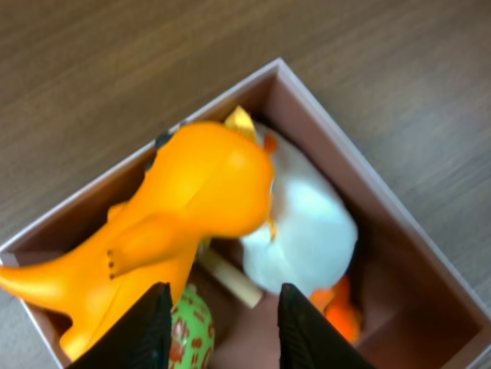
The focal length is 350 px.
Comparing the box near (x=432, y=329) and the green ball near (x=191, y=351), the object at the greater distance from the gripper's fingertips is the box.
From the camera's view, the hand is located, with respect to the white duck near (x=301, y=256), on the left.
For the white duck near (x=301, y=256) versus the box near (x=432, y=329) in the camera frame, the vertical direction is up.
